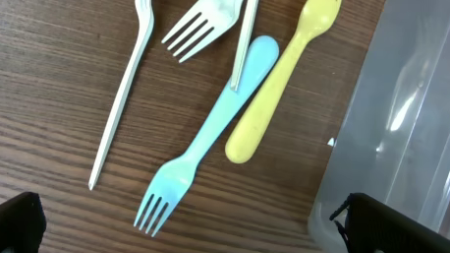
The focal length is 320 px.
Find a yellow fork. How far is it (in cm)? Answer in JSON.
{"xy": [320, 9], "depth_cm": 22.5}
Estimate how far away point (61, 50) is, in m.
0.203
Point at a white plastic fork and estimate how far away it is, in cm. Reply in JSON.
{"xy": [211, 15], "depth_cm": 20.4}
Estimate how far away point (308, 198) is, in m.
0.248
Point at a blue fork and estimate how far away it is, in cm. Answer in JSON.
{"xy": [172, 179], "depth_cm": 21.9}
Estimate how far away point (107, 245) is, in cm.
22.0
